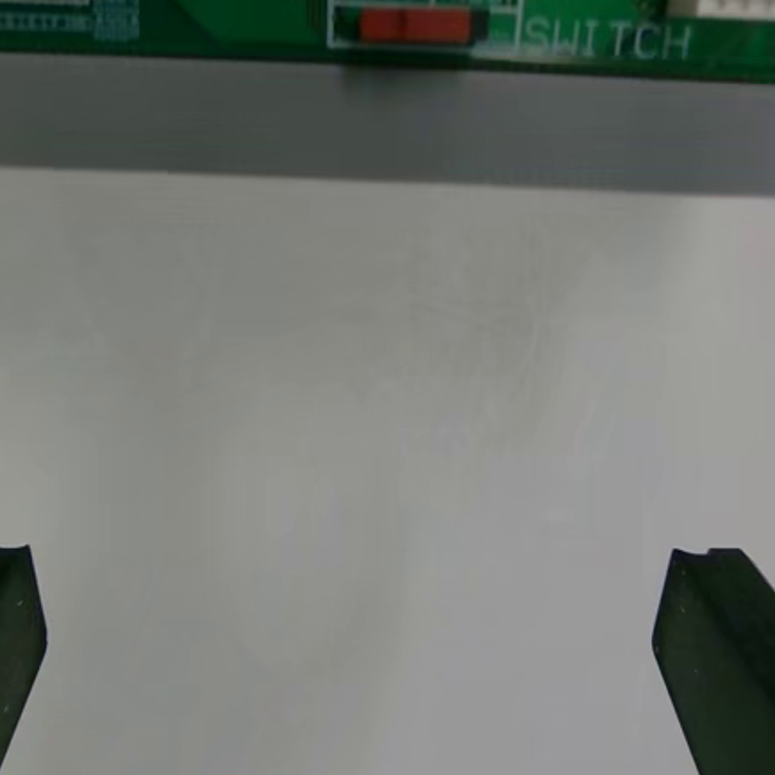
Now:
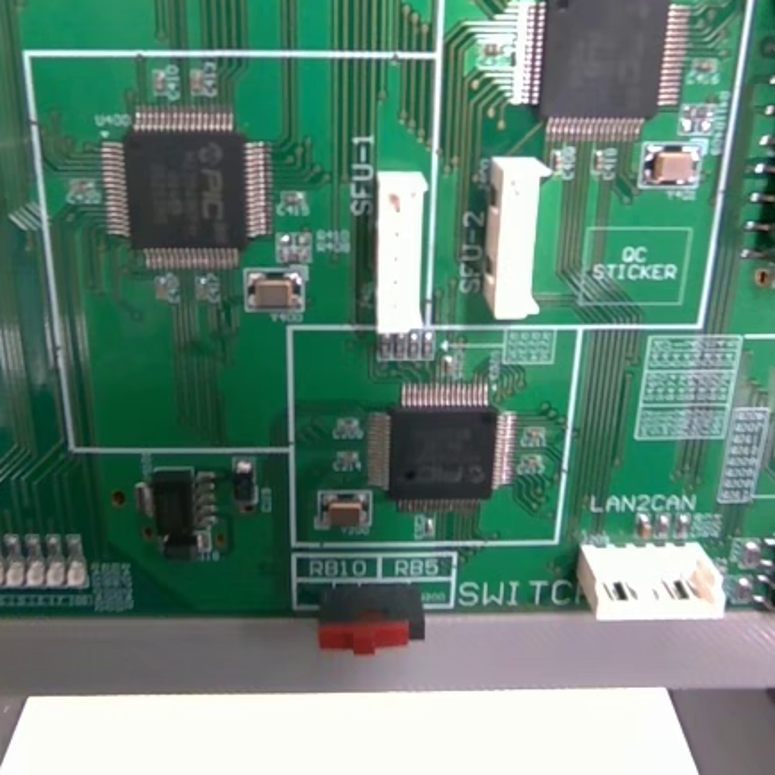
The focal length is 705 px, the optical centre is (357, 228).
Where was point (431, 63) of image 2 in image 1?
out of view
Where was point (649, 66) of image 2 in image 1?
out of view
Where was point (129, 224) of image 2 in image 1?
out of view
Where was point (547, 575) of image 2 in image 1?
[631, 14]
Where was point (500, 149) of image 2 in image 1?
out of view
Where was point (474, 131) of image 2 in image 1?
out of view
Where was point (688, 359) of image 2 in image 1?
out of view
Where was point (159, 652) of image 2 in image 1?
[166, 108]
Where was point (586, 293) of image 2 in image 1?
out of view
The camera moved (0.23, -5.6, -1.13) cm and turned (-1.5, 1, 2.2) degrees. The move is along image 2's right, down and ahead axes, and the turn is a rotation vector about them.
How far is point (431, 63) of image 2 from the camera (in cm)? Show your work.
In image 1: out of view, so can't triangulate
Depth: about 5.6 cm
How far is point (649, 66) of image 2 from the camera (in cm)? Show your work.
In image 1: out of view, so can't triangulate
Depth: about 5.6 cm
